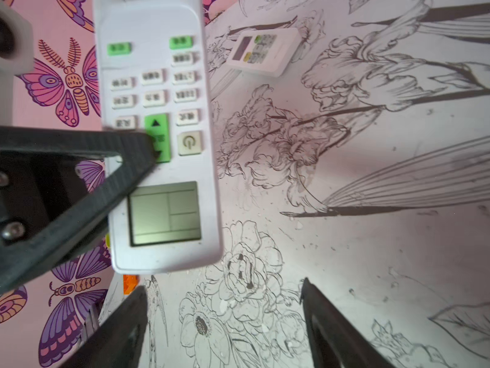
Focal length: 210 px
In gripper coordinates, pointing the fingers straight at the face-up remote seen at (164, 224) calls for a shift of 2.7 cm left and 2.6 cm up.
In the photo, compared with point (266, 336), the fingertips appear higher.
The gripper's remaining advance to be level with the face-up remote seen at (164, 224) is 1.7 cm.
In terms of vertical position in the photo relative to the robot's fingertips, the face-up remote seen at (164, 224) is further up.
